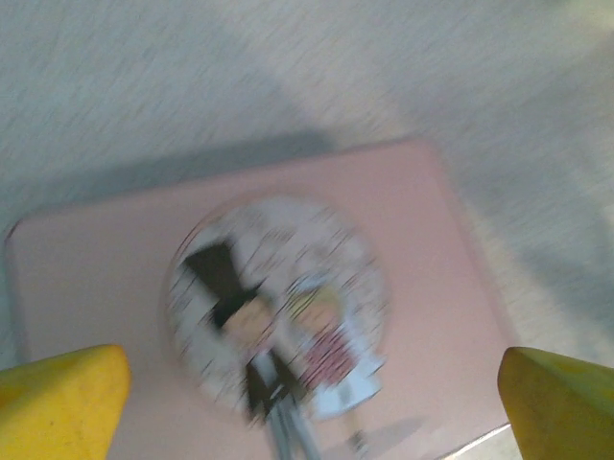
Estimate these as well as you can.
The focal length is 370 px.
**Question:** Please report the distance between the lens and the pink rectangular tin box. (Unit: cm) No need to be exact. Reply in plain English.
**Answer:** About 20 centimeters.

